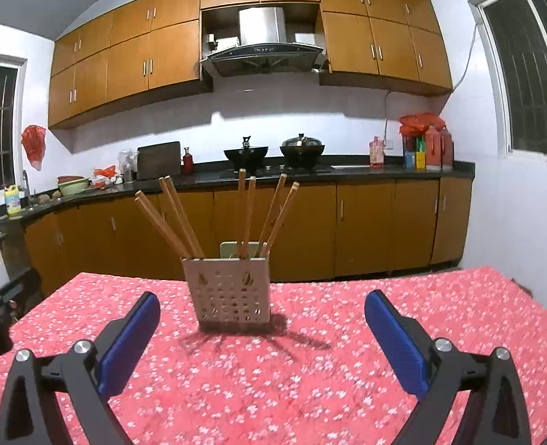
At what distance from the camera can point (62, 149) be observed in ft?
5.707

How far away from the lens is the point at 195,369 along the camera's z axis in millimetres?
300

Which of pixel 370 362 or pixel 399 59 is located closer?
pixel 370 362

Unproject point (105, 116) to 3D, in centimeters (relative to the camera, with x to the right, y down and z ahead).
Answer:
(-157.2, -101.3, 180.5)

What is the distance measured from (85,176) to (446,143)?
3314 mm

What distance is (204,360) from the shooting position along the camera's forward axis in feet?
1.053

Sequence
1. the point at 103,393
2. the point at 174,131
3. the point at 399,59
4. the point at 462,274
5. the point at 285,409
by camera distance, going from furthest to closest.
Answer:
the point at 174,131 > the point at 399,59 > the point at 462,274 > the point at 285,409 > the point at 103,393

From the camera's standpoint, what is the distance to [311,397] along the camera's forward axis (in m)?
0.254

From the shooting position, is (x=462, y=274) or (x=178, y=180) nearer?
(x=462, y=274)

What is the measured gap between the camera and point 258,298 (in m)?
0.369

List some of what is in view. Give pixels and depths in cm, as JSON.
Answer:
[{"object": "dark kitchen counter", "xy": [304, 177], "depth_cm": 145.1}]

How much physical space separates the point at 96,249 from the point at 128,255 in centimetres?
31.1

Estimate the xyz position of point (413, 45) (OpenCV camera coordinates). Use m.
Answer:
(1.119, -1.389, 1.356)

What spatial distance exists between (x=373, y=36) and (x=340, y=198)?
1.289 meters

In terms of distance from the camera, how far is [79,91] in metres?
1.408

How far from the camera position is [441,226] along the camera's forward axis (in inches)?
60.49

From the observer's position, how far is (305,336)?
0.373 metres

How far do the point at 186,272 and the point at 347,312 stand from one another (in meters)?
0.294
